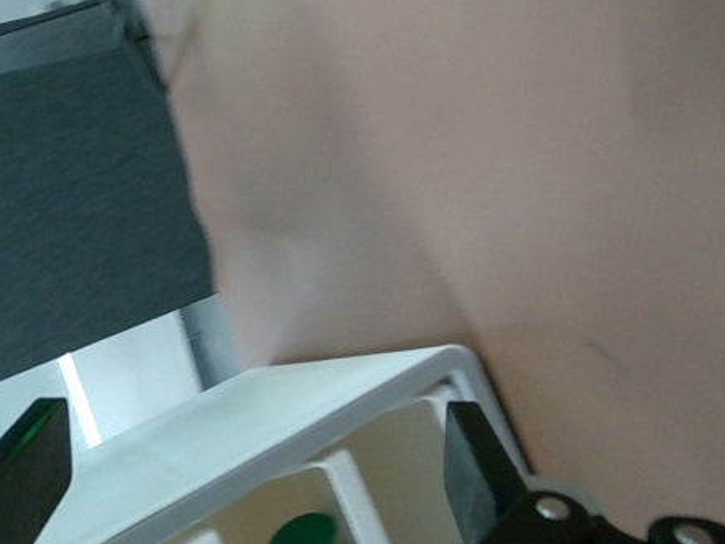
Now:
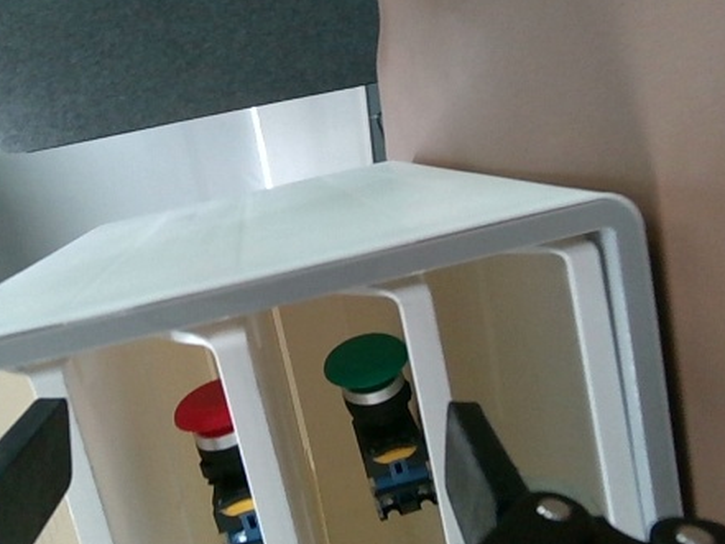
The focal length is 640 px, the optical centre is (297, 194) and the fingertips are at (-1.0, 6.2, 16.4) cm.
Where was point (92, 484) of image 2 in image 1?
out of view
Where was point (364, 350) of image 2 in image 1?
[297, 533]
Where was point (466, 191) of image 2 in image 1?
[341, 371]
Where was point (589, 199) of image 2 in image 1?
[437, 352]
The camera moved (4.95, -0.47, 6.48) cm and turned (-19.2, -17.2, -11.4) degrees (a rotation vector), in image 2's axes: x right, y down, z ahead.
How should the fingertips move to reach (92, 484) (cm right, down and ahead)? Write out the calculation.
Match in image 1: out of view, so can't triangulate
Estimated depth ≈ 22.5 cm
Right of the camera = (x − centre x) × depth / focal length = (92 − 297) × 22.5 / 640 = -7.2 cm
Down from the camera = (y − centre y) × depth / focal length = (484 − 194) × 22.5 / 640 = 10.2 cm
Offset = (right, down, depth) − fingertips = (-7.2, 10.2, 22.5) − (-1.0, 6.2, 16.4) = (-6.2, 4.0, 6.1) cm
Is that point where the fingertips would close? no
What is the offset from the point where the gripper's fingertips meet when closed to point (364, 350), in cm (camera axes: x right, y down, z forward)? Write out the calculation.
Match in image 1: (297, 533)
Lens distortion: small
Corrected for the turn = (297, 533) rotated by (19.2, 17.2, 11.4) degrees = (442, 310)
Disparity in x = 442 − 364 = 78 px
Pixels from centre = 442 − 297 = 145 px
Depth = (focal length × move right − pixels from centre × move ahead) / disparity = (640 × 4.95 − 145 × 6.48) / 78 = (3168 − 939.6) / 78 = 2228.4 / 78 = 28.6 cm
Right of the camera = (x − centre x) × depth / focal length = (364 − 297) × 28.6 / 640 = 3.0 cm
Down from the camera = (y − centre y) × depth / focal length = (350 − 194) × 28.6 / 640 = 7.0 cm
Offset = (right, down, depth) − fingertips = (3.0, 7.0, 28.6) − (-1.0, 6.2, 16.4) = (4.0, 0.8, 12.2) cm
Is that point where the fingertips would close? no
